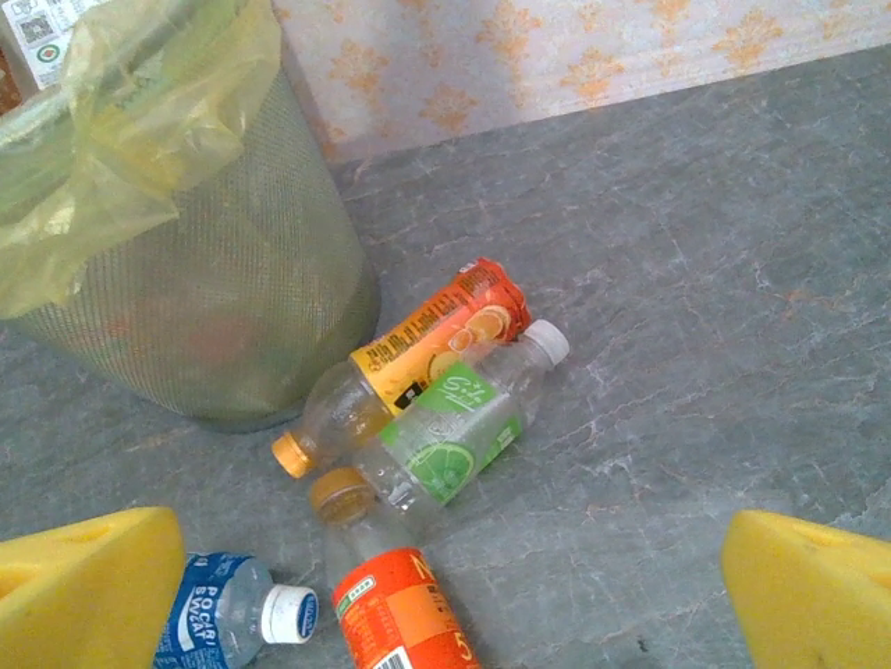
1. With left and right reversed by mistake, which of the green-label bottle at (453, 425) or the blue-label bottle at (224, 619) would be picked as 'the one on the left'?
(1) the blue-label bottle (2) the green-label bottle
2
2. Suppose a haze effect is added that grows stronger toward the top of the picture; which of the blue-label bottle at (224, 619) or the green-label bottle at (453, 425) looks hazier?
(1) the green-label bottle (2) the blue-label bottle
1
3. If a tag for the gripper must sit beside it facing the blue-label bottle at (224, 619), should it go on the gripper's left or right side?
(1) left (2) right
1
